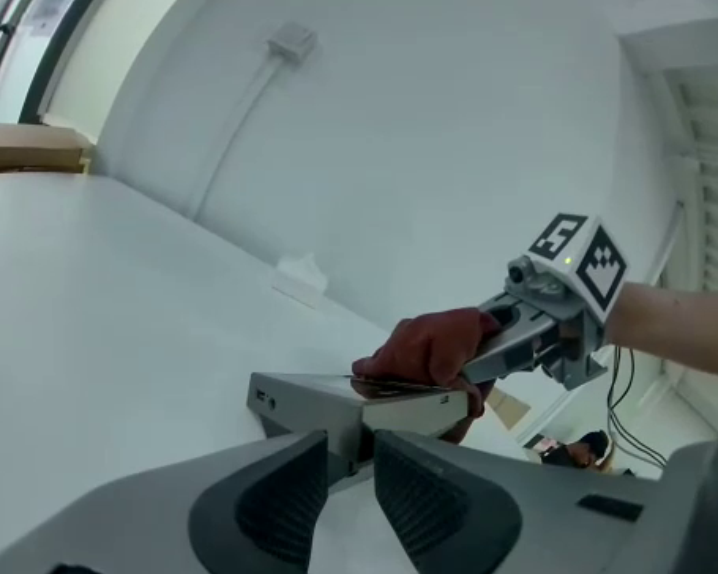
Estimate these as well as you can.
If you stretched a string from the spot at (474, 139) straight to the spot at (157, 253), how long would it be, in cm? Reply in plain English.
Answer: ~74.5 cm
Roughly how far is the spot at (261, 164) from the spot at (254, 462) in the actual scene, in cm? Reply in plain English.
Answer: Looks like 60.5 cm.
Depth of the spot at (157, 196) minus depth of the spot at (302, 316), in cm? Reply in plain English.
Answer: Close to 9.0 cm.
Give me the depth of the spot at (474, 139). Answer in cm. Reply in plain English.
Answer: It's roughly 56.7 cm from the lens.
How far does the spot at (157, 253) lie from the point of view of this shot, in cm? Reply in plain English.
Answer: About 28.6 cm from the camera.
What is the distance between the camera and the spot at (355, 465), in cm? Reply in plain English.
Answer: Close to 10.1 cm.
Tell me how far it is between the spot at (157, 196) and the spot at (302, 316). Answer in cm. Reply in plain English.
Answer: Best guess: 51.7 cm.
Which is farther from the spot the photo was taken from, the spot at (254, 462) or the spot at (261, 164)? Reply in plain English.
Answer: My answer is the spot at (261, 164).
